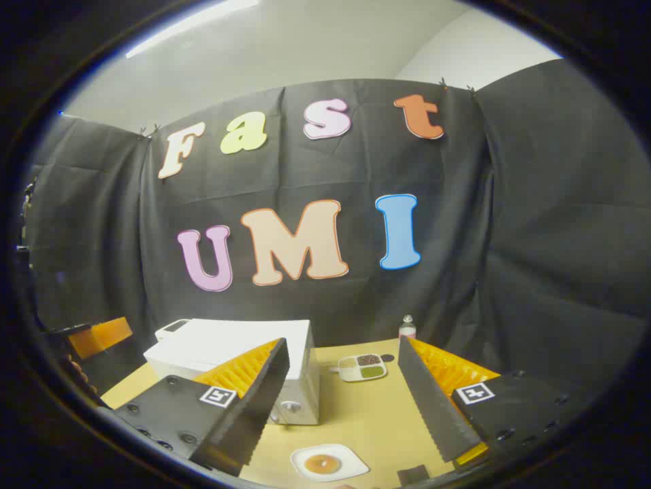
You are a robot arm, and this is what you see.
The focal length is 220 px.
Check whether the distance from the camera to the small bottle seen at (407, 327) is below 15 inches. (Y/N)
N
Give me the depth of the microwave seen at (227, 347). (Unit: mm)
The depth is 464 millimetres.
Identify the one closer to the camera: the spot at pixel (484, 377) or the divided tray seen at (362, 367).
The spot at pixel (484, 377) is the nearer one.
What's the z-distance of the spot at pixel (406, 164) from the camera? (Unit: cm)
About 78.0 centimetres.
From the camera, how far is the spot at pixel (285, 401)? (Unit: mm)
That's 336 millimetres.
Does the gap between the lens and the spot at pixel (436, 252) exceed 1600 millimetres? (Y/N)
N
